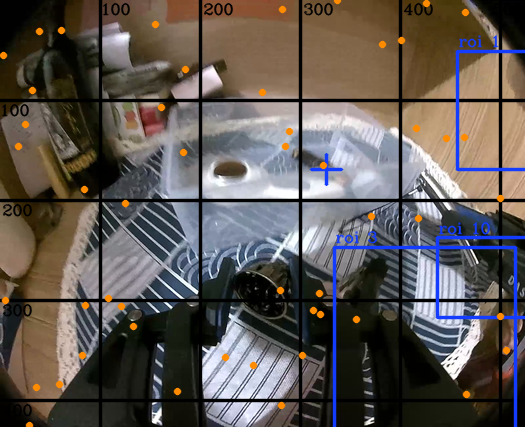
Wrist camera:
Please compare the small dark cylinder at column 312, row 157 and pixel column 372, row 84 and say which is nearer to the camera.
Between pixel column 372, row 84 and the small dark cylinder at column 312, row 157, the nearer to the camera turns out to be the small dark cylinder at column 312, row 157.
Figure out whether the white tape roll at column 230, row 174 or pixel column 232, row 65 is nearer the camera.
Of pixel column 232, row 65 and the white tape roll at column 230, row 174, the camera is closer to the white tape roll at column 230, row 174.
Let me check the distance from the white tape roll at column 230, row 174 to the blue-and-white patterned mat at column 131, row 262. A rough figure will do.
The distance from the white tape roll at column 230, row 174 to the blue-and-white patterned mat at column 131, row 262 is 12 cm.
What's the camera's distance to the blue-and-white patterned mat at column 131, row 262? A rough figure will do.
In camera coordinates, the blue-and-white patterned mat at column 131, row 262 has a depth of 14 cm.
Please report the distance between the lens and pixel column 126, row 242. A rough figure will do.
Pixel column 126, row 242 lies at roughly 16 cm from the camera.
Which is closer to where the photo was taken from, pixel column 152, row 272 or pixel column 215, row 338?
Between pixel column 152, row 272 and pixel column 215, row 338, the lens is nearest to pixel column 215, row 338.
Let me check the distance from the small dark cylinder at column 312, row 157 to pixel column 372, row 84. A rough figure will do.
A straight line from the small dark cylinder at column 312, row 157 to pixel column 372, row 84 would be 29 cm long.
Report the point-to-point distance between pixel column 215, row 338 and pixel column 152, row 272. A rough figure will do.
The segment joining pixel column 215, row 338 and pixel column 152, row 272 has a length of 11 cm.
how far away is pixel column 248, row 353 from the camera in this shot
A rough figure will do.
Along the camera's viewing axis, pixel column 248, row 353 is 11 cm out.
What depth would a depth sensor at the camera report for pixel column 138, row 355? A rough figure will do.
Measured from the camera, pixel column 138, row 355 is 5 cm away.
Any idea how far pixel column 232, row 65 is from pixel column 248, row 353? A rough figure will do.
Going straight from pixel column 232, row 65 to pixel column 248, row 353 covers 39 cm.
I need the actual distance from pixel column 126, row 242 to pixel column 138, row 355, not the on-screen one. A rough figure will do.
Going straight from pixel column 126, row 242 to pixel column 138, row 355 covers 14 cm.
